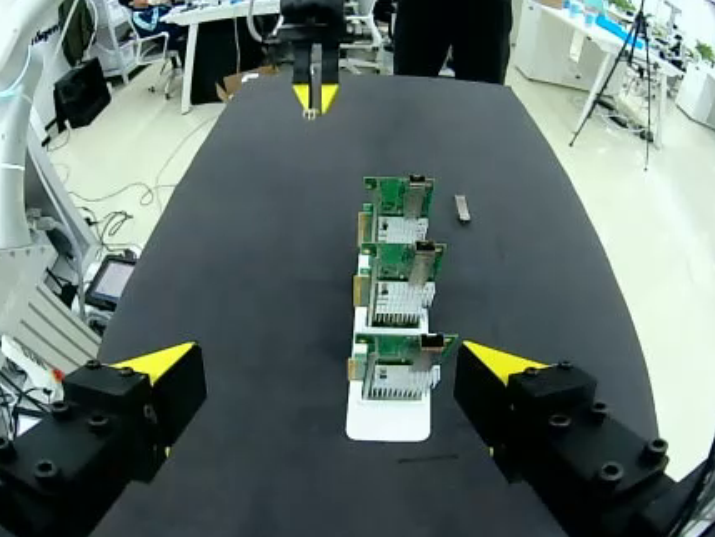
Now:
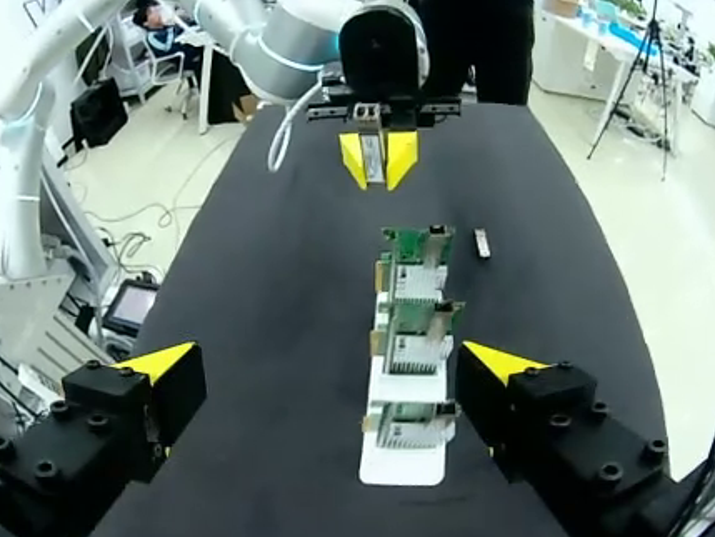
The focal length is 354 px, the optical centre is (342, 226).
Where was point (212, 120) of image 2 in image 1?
[195, 100]
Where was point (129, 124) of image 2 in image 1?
[112, 104]
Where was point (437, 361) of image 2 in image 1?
[419, 310]
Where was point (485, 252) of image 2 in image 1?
[465, 216]
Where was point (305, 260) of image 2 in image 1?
[289, 222]
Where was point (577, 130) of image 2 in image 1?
[560, 118]
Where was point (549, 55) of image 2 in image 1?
[534, 44]
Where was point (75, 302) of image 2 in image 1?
[58, 281]
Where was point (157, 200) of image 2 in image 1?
[139, 179]
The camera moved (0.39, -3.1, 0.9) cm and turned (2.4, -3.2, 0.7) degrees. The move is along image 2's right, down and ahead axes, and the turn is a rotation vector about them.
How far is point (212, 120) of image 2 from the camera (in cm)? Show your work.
Same point in image 1: (195, 100)
Lens distortion: too large to triangulate
Estimated depth ≈ 251.7 cm
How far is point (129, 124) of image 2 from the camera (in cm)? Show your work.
Same point in image 1: (112, 104)
Lens distortion: too large to triangulate
Estimated depth ≈ 283.0 cm
